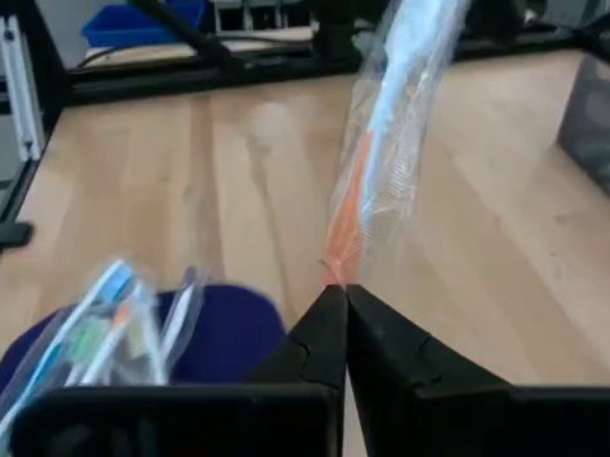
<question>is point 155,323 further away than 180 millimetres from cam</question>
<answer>yep</answer>
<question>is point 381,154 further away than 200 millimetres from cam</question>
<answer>nope</answer>
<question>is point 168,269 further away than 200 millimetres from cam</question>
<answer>yep</answer>
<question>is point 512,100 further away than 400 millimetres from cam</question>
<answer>yep</answer>
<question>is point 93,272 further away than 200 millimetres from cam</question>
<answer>yep</answer>
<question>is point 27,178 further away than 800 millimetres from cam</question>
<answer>nope</answer>
